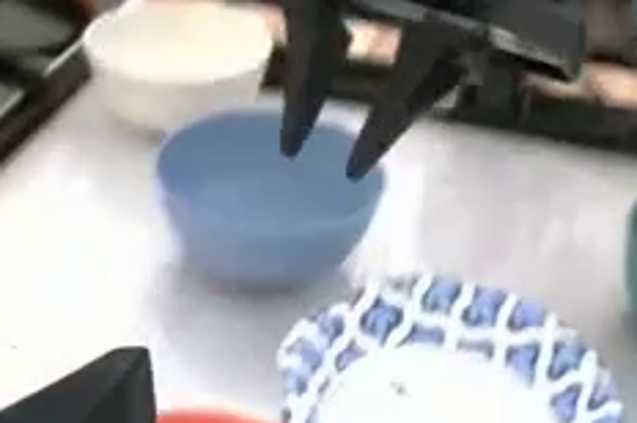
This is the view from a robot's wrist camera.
[request] Teleop here, how wide is the blue bowl at (234, 229) so I can set the jaws, in meters?
[reply] Probably around 0.144 m.
[request] how far away is the blue bowl at (234, 229) from the camera in this shot
[meters]
[reply] Close to 0.530 m.
[request] How far would I have to move to get from the patterned bowl at (448, 394) to the blue bowl at (234, 229) in a straight line, in meters?
[reply] Roughly 0.160 m in a straight line.
